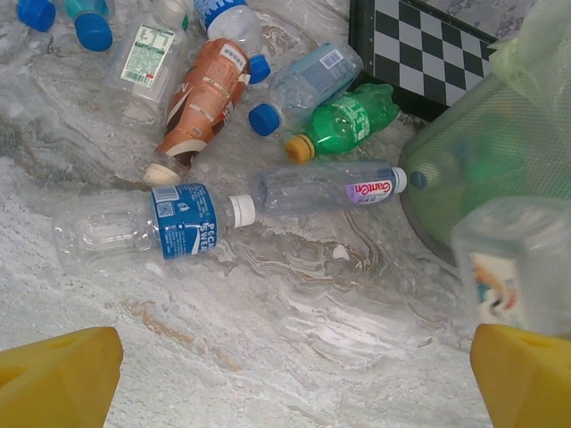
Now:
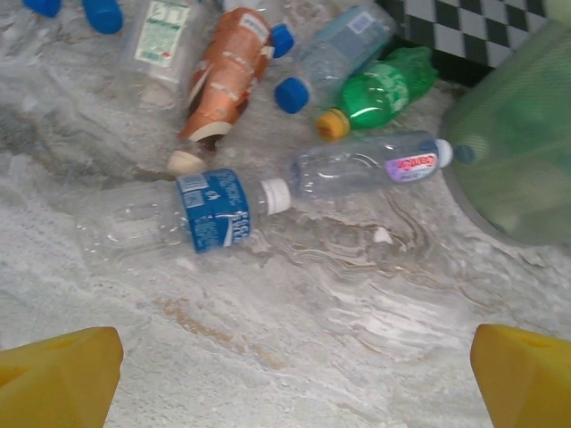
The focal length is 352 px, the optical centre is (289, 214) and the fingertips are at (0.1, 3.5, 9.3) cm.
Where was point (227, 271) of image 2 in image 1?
[193, 277]
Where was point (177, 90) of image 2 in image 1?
[158, 109]
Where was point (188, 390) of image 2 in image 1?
[148, 388]
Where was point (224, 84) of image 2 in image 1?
[201, 106]
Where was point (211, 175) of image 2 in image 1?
[183, 188]
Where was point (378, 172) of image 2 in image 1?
[338, 194]
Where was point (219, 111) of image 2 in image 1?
[195, 130]
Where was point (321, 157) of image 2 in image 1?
[287, 177]
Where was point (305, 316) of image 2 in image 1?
[264, 323]
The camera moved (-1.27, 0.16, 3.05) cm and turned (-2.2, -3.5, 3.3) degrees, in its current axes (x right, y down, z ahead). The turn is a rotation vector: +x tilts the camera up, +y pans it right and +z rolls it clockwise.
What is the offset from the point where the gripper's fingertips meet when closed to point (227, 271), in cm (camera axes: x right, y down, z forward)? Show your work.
In image 1: (193, 277)
Lens distortion: small
Without the rotation = (193, 277) rotated by (2.2, 3.5, -3.3) degrees = (220, 267)
Shift in x = 220 − 227 = -7 px, too small to triangulate
Estimated depth ≈ 31.3 cm
Right of the camera = (x − centre x) × depth ÷ focal length = (227 − 289) × 31.3 ÷ 352 = -5.5 cm
Down from the camera = (y − centre y) × depth ÷ focal length = (271 − 214) × 31.3 ÷ 352 = 5.1 cm
Offset = (right, down, depth) − fingertips = (-5.5, 5.1, 31.3) − (0.1, 3.5, 9.3) = (-5.6, 1.6, 22.0) cm
If I closed now, would that point be between the fingertips? no
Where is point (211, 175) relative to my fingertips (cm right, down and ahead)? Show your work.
In image 1: (183, 188)
Lens distortion: small
Without the rotation = (183, 188) rotated by (2.2, 3.5, -3.3) degrees = (204, 180)
Shift in x = 204 − 211 = -7 px, too small to triangulate
Estimated depth ≈ 27.4 cm
Right of the camera = (x − centre x) × depth ÷ focal length = (211 − 289) × 27.4 ÷ 352 = -6.1 cm
Down from the camera = (y − centre y) × depth ÷ focal length = (175 − 214) × 27.4 ÷ 352 = -3.0 cm
Offset = (right, down, depth) − fingertips = (-6.1, -3.0, 27.4) − (0.1, 3.5, 9.3) = (-6.2, -6.5, 18.1) cm
If I closed now, would that point be between the fingertips? no
